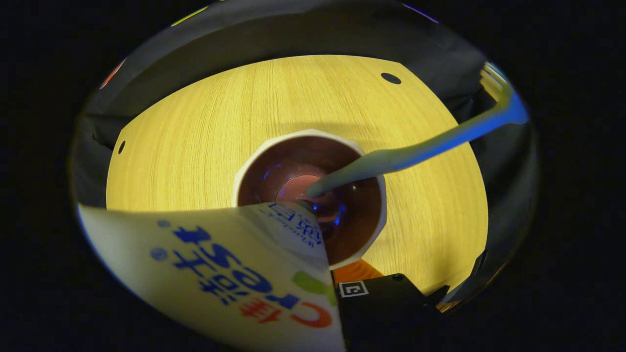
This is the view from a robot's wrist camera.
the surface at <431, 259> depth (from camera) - 4.3 in
